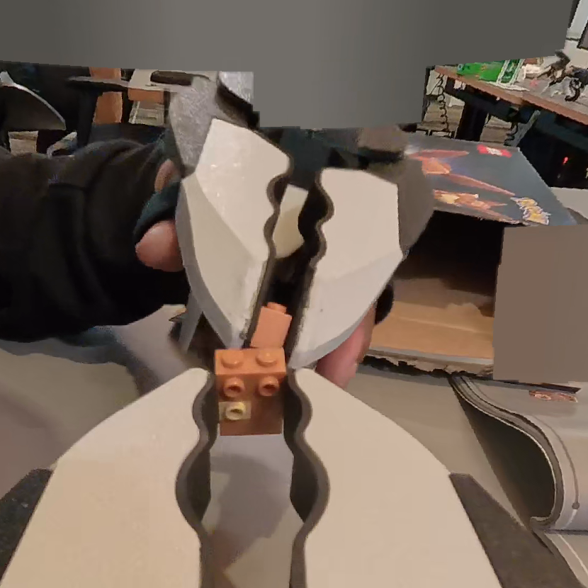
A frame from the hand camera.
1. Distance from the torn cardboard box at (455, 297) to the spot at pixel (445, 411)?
6.3 inches
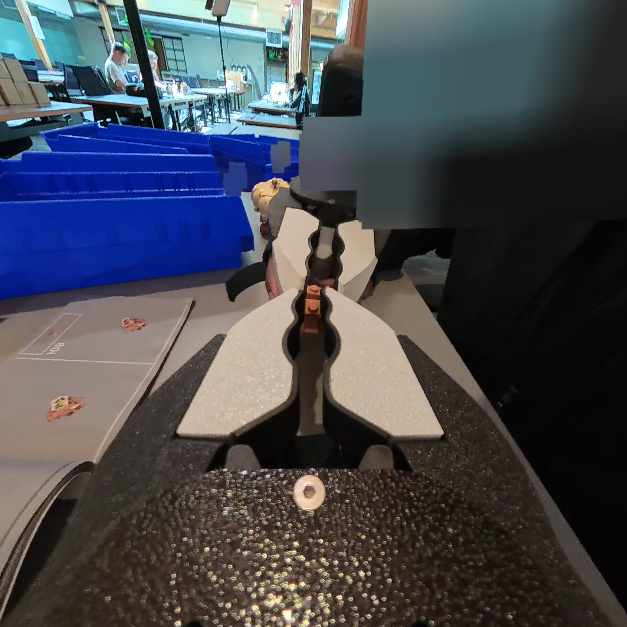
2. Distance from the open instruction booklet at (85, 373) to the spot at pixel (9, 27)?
295.4 inches
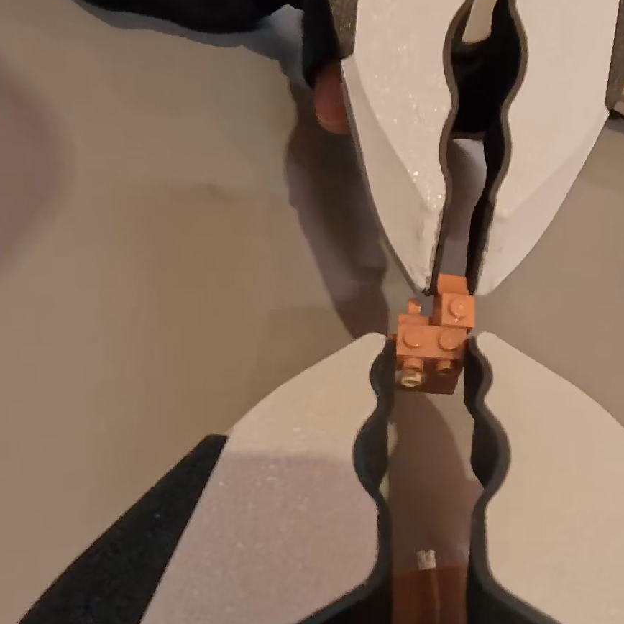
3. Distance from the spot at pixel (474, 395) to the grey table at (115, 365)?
5.0 inches
